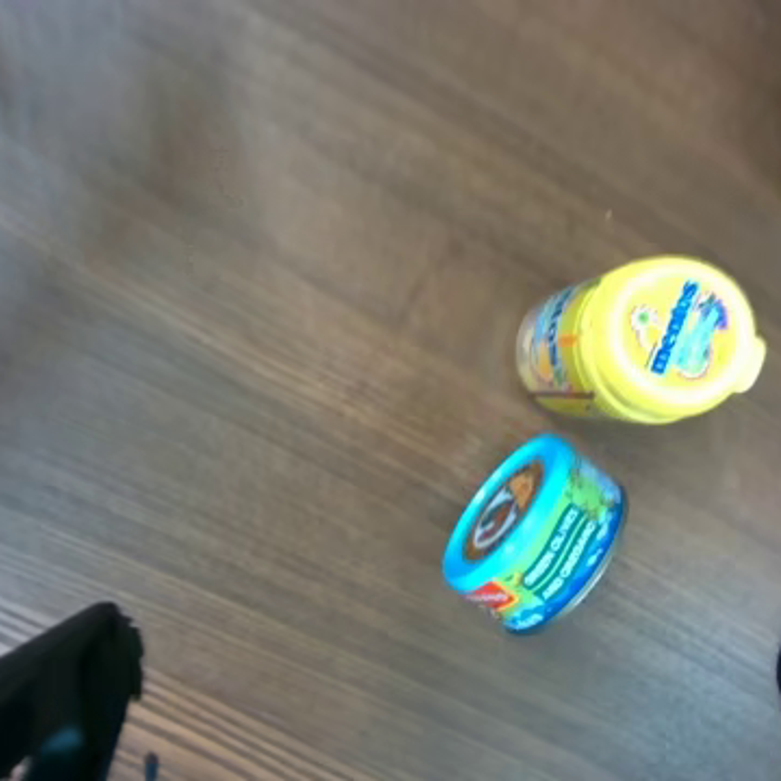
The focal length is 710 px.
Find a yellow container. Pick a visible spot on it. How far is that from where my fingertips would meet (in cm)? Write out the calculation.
Where the fingertips would meet: pixel (452, 641), depth ≈ 9.5 cm
Yellow container: pixel (638, 346), depth ≈ 23.2 cm
Forward = object depth - fingertip depth = 23.2 - 9.5 = 13.7 cm
Right of the fingertips ≈ 6.0 cm
Down from the fingertips ≈ -4.9 cm
Straight-line distance = sqrt(forward^2 + right^2 + down^2) = sqrt(13.7^2 + 6.0^2 + (-4.9)^2) = 15.7 cm
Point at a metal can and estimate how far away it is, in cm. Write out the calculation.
Pixel: (528, 554)
Edges: (484, 606), (591, 464)
Size in the image = sqrt((591 - 484)^2 + (606 - 464)^2) = 178 px
Real size ≈ 6.7 cm
Distance = focal length * real size / size in the image = 710 * 6.7 / 178 = 26.7 cm
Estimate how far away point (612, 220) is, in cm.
33.6
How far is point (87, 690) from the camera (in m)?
0.084
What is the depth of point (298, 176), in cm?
30.2
